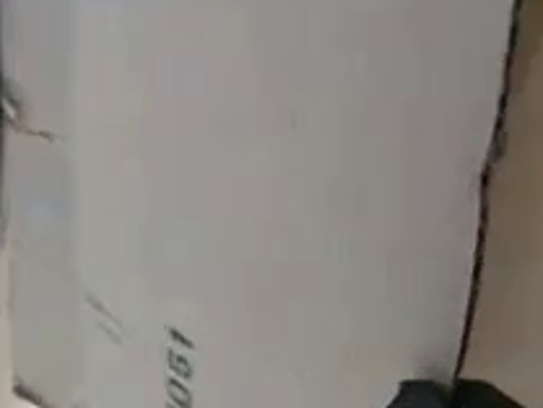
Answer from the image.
I'd like the distance from the camera to the spot at pixel column 528, row 216. (in inches) Roughly is fine.
=> 10 inches.
the spot at pixel column 492, row 268 vs the spot at pixel column 411, row 393, which is further away
=> The spot at pixel column 492, row 268.
How far is the spot at pixel column 528, row 216 from the spot at pixel column 492, row 268, in inches? Roughly is fine.
=> It's about 1 inch.
